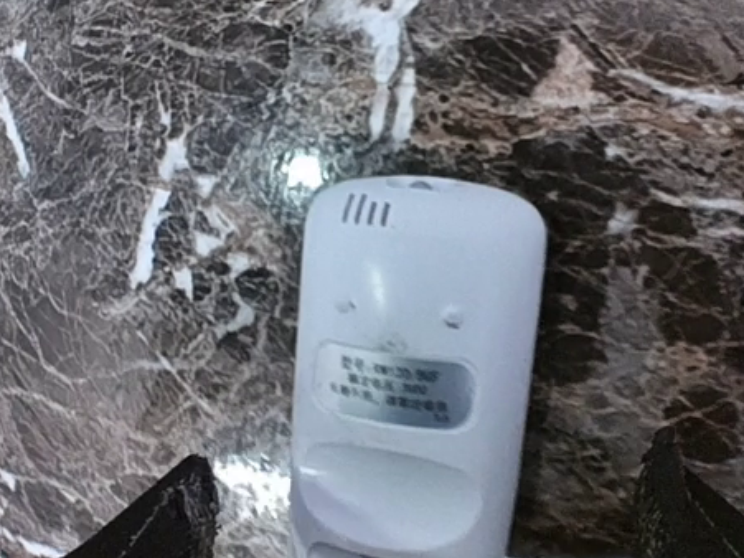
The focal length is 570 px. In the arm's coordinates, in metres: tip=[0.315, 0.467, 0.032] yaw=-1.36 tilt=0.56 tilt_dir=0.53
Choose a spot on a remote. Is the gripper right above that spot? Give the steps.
Remote: at (406, 368)
Where the gripper would land: (424, 489)
Gap right in the image ≈ -0.002 m
Gap up in the image ≈ 0.024 m
Image right, in the arm's axes = (cos(yaw), sin(yaw)) = (cos(-1.36), sin(-1.36)) = (0.209, -0.978)
Image up, in the arm's axes = (-sin(yaw), cos(yaw)) = (0.978, 0.209)
Move = gap right × image right + gap up × image up = -0.002 × (0.209, -0.978) + 0.024 × (0.978, 0.209) = (0.023, 0.007) m
New position = tip + move = (0.315, 0.467) + (0.023, 0.007) = (0.338, 0.474) m
Distance to move = √(0.023² + 0.007²) = 0.024 m
Lined up (within 0.02 m)? 0.024 ≥ 0.02, so no
